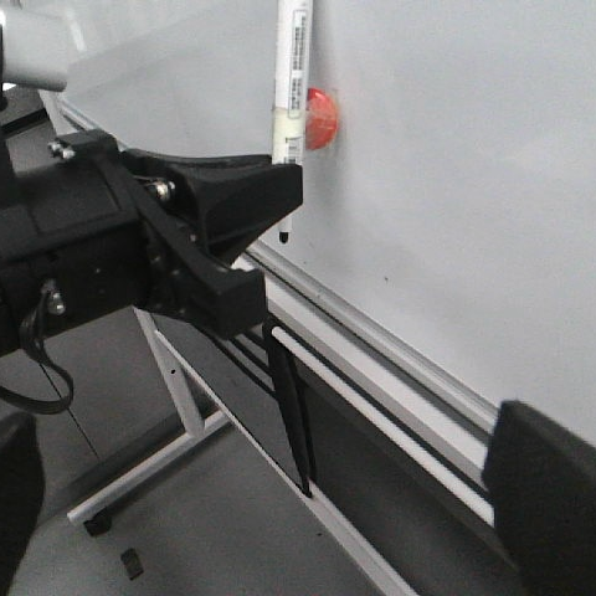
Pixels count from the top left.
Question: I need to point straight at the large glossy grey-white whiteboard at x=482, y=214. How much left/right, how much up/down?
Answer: Just 9.0 centimeters right and 0.9 centimeters up.

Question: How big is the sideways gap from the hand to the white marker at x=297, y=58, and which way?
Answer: Maybe 1.4 centimeters right.

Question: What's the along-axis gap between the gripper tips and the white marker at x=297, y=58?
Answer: Something like 19.1 centimeters.

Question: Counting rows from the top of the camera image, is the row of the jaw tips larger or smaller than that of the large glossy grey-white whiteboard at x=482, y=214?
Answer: The row number is larger for the jaw tips.

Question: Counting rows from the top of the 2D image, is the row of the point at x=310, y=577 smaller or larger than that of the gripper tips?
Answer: The row number is larger for the point at x=310, y=577.

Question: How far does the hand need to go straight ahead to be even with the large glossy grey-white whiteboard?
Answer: 14.9 centimeters forward.

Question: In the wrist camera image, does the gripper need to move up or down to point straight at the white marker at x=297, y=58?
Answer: That's a move up.

